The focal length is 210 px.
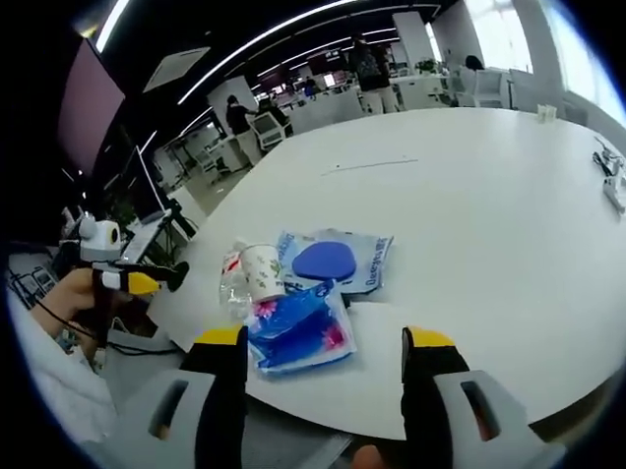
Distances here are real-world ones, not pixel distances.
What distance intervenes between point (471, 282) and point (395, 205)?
0.215 metres

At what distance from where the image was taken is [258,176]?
33.21 inches

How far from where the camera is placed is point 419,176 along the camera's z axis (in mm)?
419

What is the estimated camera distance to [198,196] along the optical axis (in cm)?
394.6

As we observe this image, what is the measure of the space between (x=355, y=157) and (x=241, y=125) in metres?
3.233

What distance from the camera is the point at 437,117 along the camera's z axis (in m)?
0.662

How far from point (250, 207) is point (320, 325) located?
49.6cm

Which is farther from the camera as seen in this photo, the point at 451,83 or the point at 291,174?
the point at 451,83

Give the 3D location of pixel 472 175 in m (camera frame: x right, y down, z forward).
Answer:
(0.355, -0.136, 0.348)

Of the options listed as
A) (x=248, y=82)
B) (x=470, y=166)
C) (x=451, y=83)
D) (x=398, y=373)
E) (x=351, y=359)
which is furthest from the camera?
(x=248, y=82)

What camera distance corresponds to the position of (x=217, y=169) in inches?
159.02

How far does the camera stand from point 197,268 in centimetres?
51.2

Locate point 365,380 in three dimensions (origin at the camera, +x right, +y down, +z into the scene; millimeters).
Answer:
(59, 168, 190)

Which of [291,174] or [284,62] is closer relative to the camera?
[291,174]

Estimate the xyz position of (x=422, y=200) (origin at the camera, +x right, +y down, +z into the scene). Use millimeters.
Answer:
(214, -69, 362)

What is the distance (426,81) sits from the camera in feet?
6.561

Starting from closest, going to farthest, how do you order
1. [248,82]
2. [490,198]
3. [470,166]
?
[490,198] < [470,166] < [248,82]

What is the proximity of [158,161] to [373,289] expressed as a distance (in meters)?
5.719

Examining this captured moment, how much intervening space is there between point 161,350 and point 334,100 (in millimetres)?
1371

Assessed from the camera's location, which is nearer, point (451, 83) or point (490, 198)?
point (490, 198)

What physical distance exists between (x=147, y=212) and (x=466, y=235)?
918 millimetres

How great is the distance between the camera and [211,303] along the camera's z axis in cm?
38.7

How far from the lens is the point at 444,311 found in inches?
8.16
